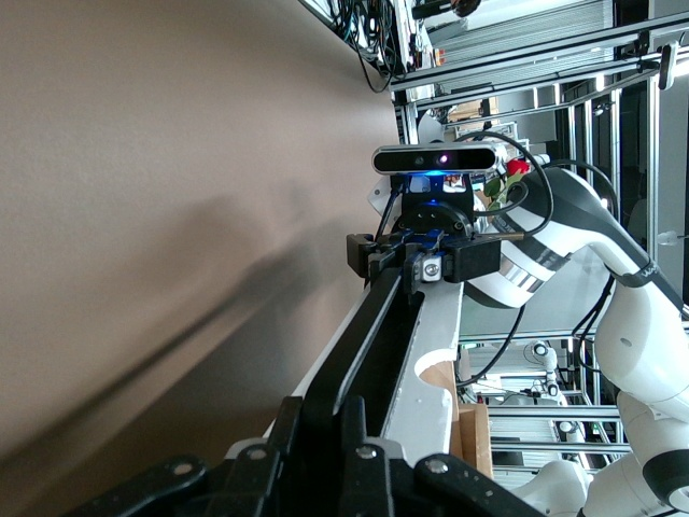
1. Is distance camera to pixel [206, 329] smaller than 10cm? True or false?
false
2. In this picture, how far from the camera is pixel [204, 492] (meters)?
It's about 0.110m away.
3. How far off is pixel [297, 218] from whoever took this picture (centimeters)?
53.3cm, roughly.
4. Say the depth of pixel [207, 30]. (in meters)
The camera is 0.376m from pixel [207, 30].
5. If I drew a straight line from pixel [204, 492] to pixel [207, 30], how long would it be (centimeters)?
approx 39.1cm
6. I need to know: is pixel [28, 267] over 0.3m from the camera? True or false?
false
